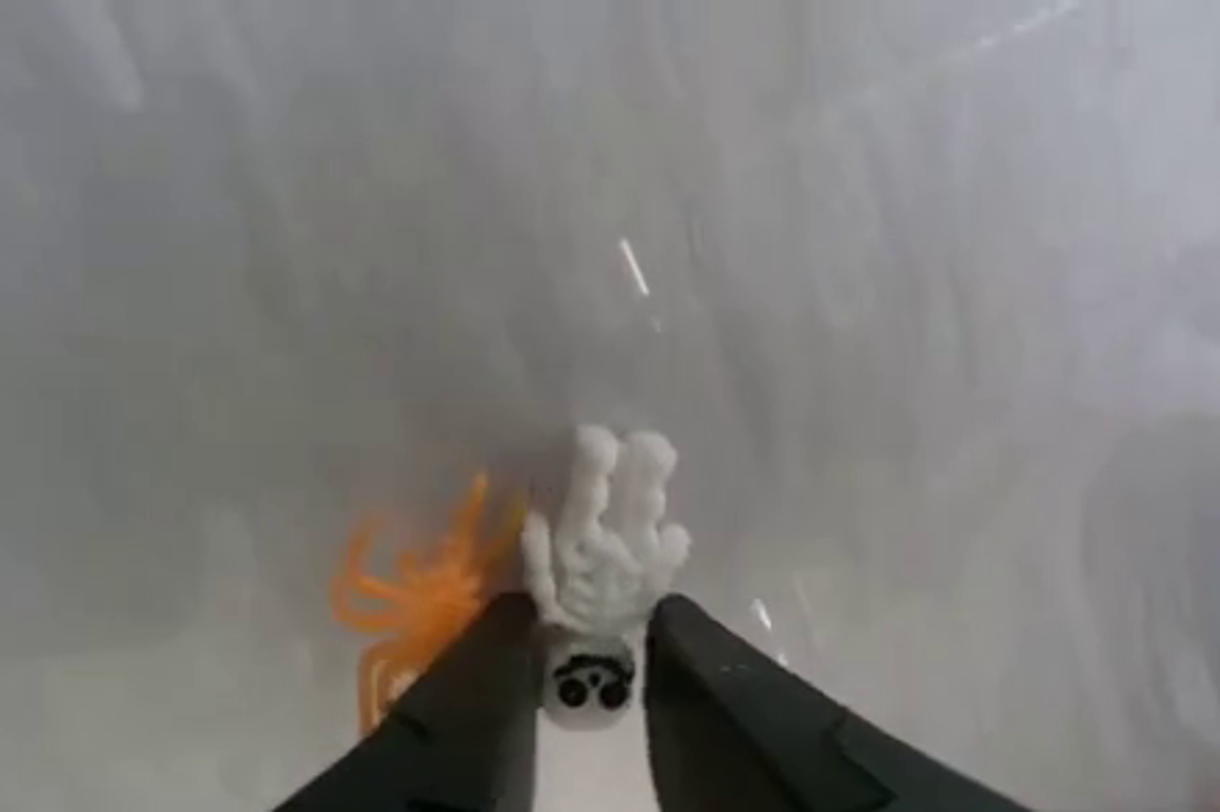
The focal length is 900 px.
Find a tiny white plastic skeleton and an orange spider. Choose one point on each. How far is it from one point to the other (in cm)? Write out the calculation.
Tiny white plastic skeleton: at (603, 566), depth ≈ 10.0 cm
Orange spider: at (436, 591), depth ≈ 10.8 cm
Gap across the image ≈ 2.0 cm
Depth gap = 10.8 - 10.0 = 0.8 cm
Distance = √(gap across the image² + depth gap²) = √(2.0² + 0.8²) = 2.2 cm
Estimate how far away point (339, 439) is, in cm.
10.1
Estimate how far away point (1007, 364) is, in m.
0.109
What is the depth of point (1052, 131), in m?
0.101
